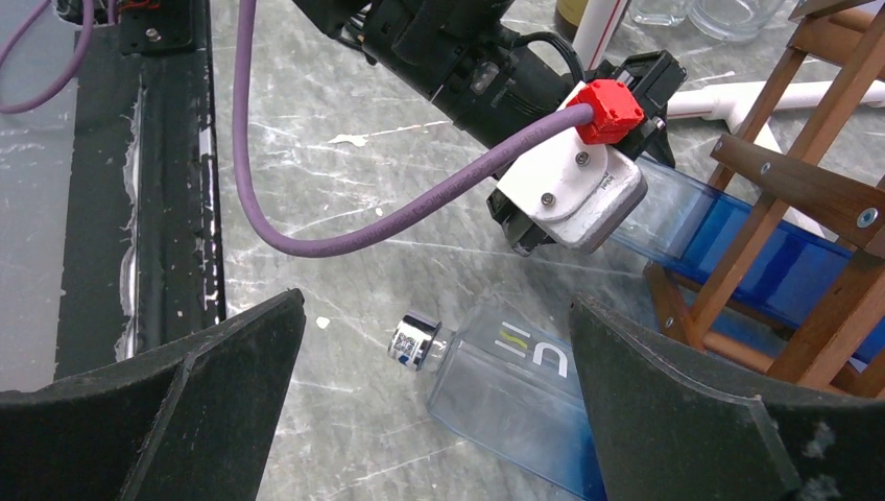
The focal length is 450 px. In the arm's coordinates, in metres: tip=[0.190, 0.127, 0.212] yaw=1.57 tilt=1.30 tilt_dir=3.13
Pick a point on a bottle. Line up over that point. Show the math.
Bottle: pixel (505, 399)
Going straight down, the gripper lands at: (429, 371)
Gap right in the image ≈ 0.041 m
Gap up in the image ≈ -0.017 m
Image right, in the arm's axes = (cos(yaw), sin(yaw)) = (cos(1.57), sin(1.57)) = (0.001, 1.000)
Image up, in the arm's axes = (-sin(yaw), cos(yaw)) = (-1.000, 0.001)
Move = gap right · image right + gap up · image up = 0.041 · (0.001, 1.000) + (-0.017) · (-1.000, 0.001) = (0.017, 0.041) m
Target = tip + move = (0.190, 0.127) + (0.017, 0.041) = (0.207, 0.168) m
Length of the move = √(0.017² + 0.041²) = 0.044 m
Lined up before moving (within 0.02 m)? 0.044 ≥ 0.02, so no
